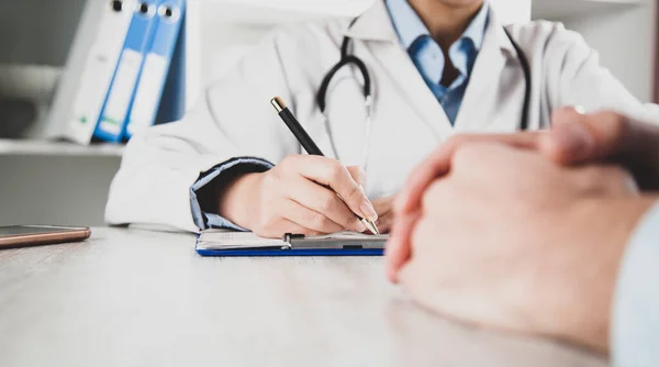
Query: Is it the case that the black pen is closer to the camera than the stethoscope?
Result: yes
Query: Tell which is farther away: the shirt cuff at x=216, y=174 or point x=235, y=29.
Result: point x=235, y=29
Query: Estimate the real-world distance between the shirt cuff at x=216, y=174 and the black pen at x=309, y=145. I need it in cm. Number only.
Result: 8.5
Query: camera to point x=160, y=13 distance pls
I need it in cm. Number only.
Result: 123.5
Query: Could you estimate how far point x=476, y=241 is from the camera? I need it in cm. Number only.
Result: 49.9
